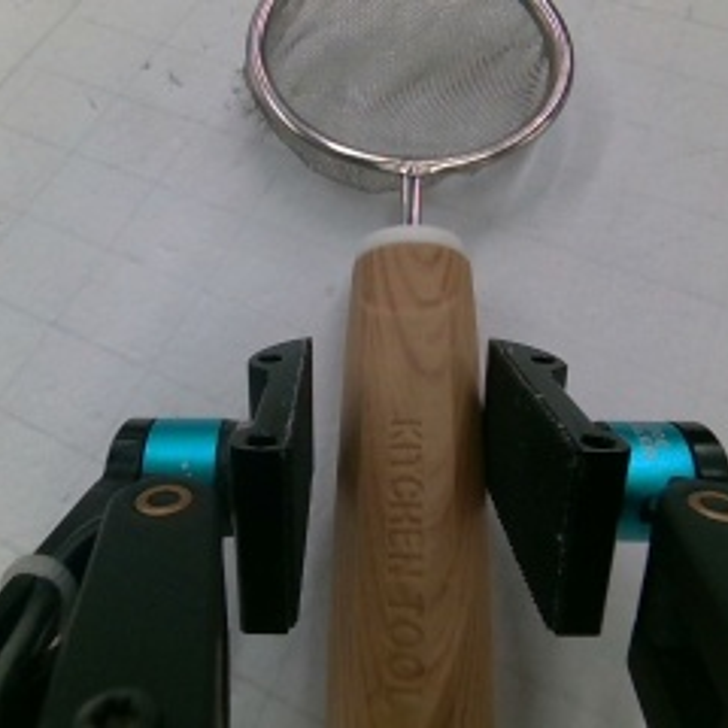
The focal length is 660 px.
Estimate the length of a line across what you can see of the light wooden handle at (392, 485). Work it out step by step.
Physical size ≈ 1.9 cm
Edges: (338, 485), (480, 485)
Size in the image = 480 - 338 = 142 px
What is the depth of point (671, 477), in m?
0.07
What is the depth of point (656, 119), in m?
0.15
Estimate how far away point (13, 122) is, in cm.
16.1
